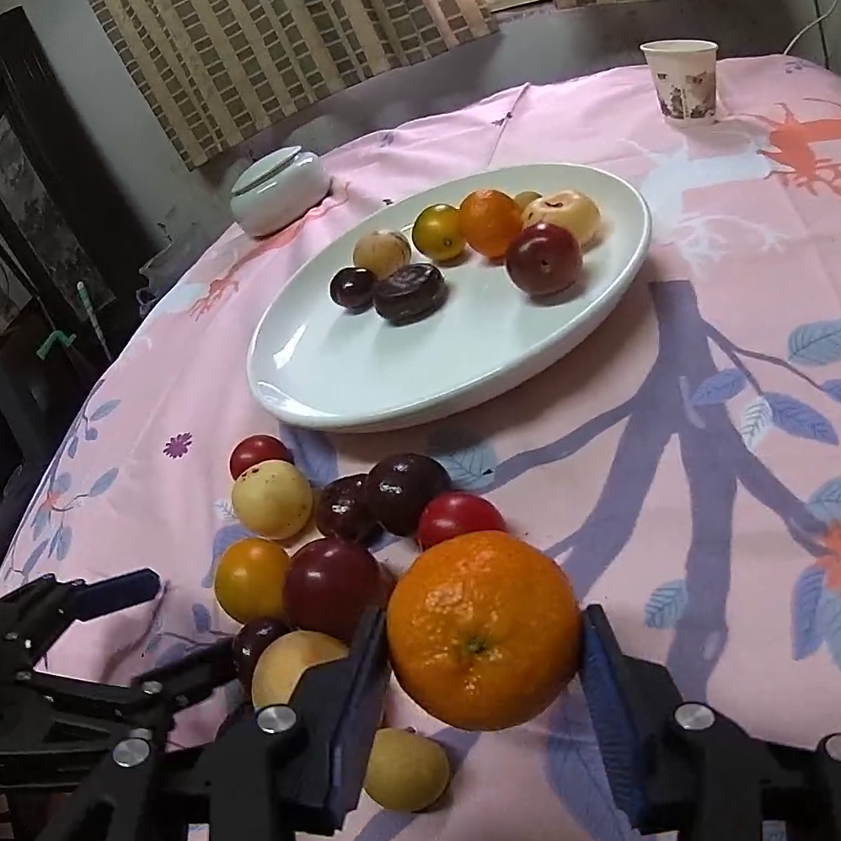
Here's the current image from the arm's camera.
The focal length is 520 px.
- In a mirror-image copy of this photo, is the dark purple fruit at x=403, y=484 to the right or left of the paper cup?
a) left
b) right
- b) right
- To correct an aim that landed on the paper cup when the orange at x=483, y=617 was the target, which way in the image should it move, left or right?
a) right
b) left
- b) left
- If you convert top-origin pixel y to y-up coordinates using y' = height - y, which has the smaller y', the orange at x=483, y=617 or the dark purple fruit at x=403, y=484?
a) the dark purple fruit
b) the orange
- b) the orange
